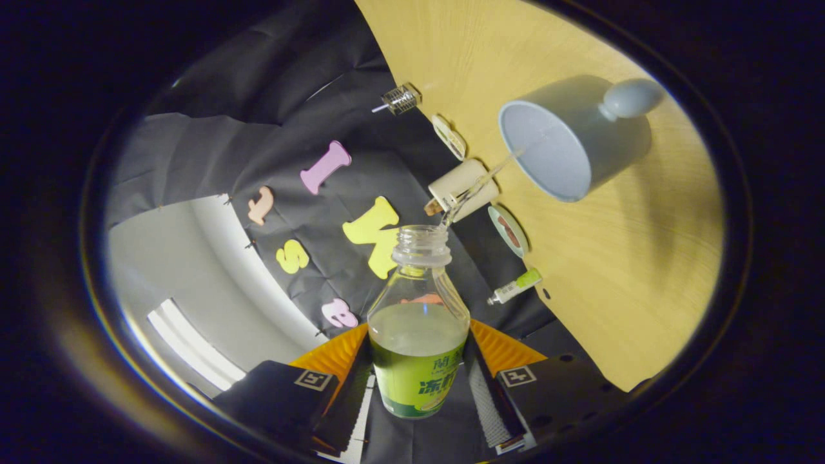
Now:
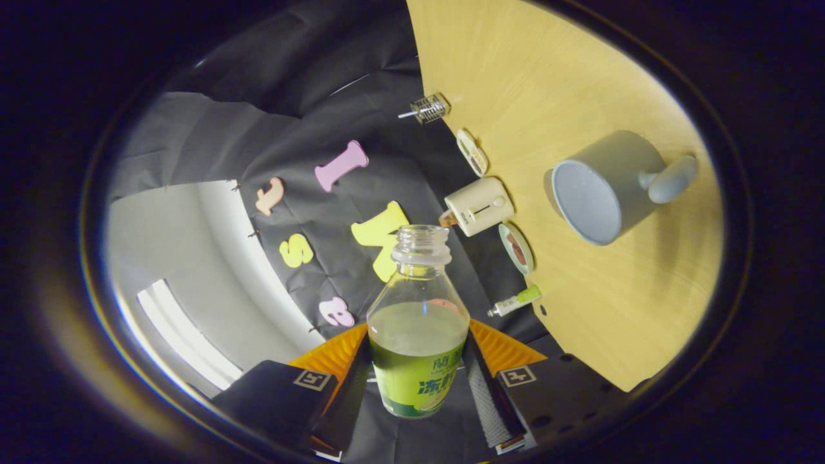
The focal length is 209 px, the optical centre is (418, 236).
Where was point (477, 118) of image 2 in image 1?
[447, 102]
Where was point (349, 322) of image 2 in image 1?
[353, 323]
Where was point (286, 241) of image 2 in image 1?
[282, 248]
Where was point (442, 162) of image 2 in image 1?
[423, 151]
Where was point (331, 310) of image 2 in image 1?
[334, 312]
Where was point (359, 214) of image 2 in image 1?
[349, 213]
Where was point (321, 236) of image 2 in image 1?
[314, 240]
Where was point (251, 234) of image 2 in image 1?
[248, 245]
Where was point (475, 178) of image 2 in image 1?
[458, 162]
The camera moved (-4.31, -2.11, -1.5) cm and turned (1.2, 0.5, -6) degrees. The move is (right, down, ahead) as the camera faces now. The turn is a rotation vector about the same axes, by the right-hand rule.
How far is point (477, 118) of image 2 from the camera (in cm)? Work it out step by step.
Match in image 1: (447, 102)
Lens distortion: too large to triangulate
Estimated depth ≈ 45.4 cm
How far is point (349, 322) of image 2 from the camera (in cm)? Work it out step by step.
Match in image 1: (353, 323)
Lens distortion: too large to triangulate
Estimated depth ≈ 113.2 cm
